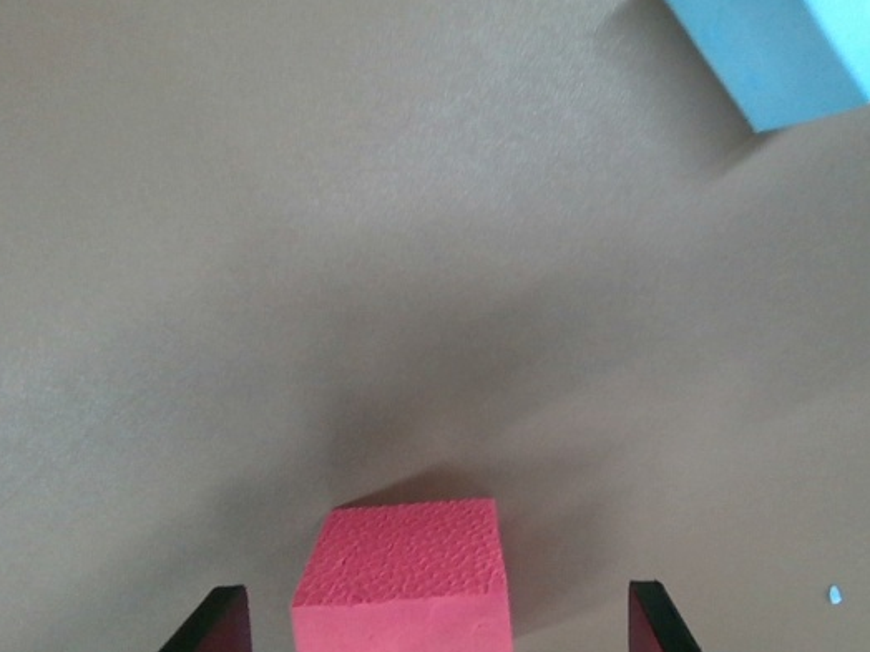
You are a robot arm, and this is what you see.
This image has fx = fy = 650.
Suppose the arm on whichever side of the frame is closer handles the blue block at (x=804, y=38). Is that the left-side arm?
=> no
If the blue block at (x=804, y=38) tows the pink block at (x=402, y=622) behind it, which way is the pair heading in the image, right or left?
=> right
